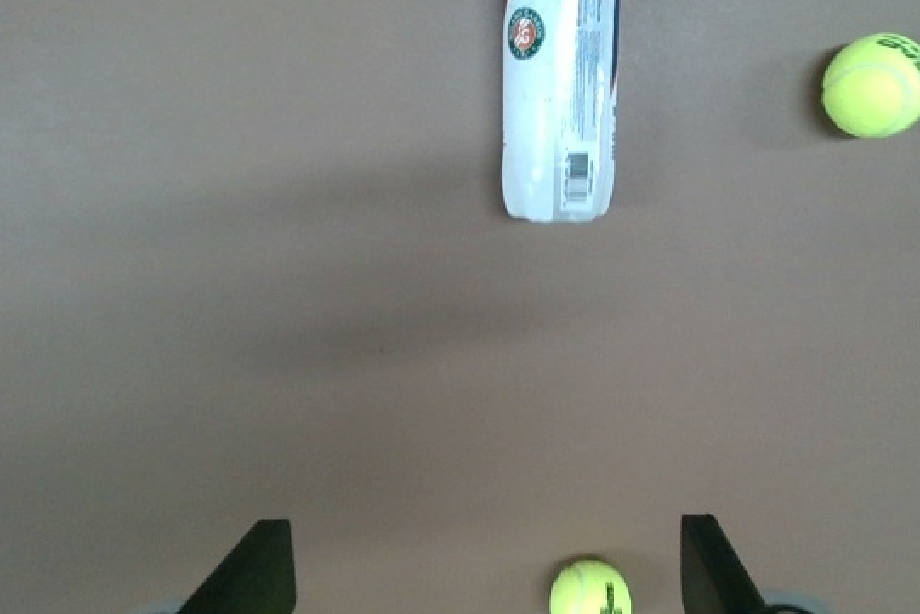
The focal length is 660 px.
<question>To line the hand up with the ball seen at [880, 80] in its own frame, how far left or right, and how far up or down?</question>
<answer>Right: 23.1 centimeters, then up: 15.9 centimeters</answer>
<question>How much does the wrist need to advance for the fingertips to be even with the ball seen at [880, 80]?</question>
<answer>About 26.1 centimeters</answer>
